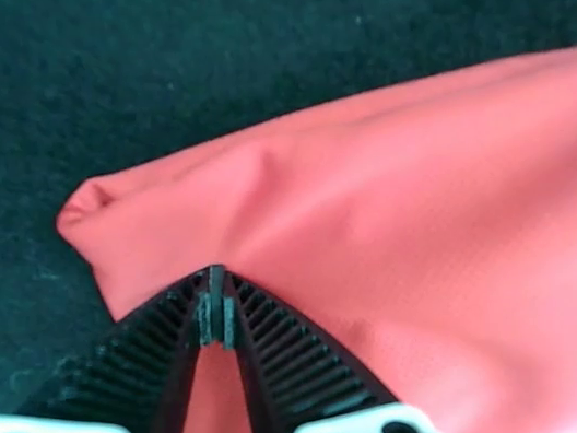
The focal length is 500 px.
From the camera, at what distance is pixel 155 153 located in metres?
0.14

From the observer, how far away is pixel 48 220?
5.76 inches

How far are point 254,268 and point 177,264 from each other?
2.1 centimetres

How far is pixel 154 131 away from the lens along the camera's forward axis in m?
0.14

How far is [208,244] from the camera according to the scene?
0.14 meters

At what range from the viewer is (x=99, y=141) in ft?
0.46

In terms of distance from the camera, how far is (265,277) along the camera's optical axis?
136 millimetres

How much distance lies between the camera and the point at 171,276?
0.14 meters

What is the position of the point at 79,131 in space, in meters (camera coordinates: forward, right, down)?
(0.137, -0.059, -0.024)

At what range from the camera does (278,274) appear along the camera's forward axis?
5.39 inches

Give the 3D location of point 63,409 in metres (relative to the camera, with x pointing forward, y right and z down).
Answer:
(0.077, -0.035, 0.030)
